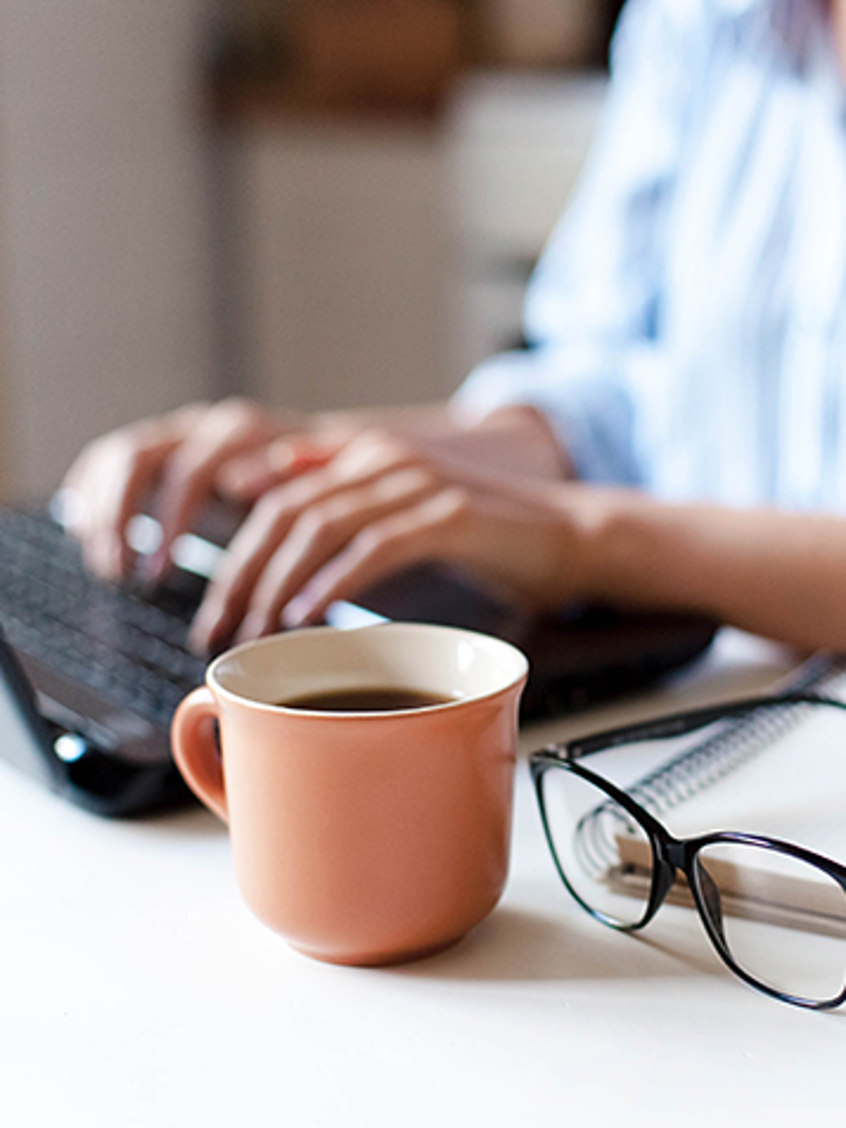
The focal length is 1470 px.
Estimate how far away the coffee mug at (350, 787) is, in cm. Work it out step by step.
Edges: (172, 753), (516, 753)
Actual span ≈ 10.4 cm
Span in the image = 516 − 172 = 344 px
Depth = focal length × actual span ÷ span in the image = 1470 × 10.4 ÷ 344 = 44.4 cm
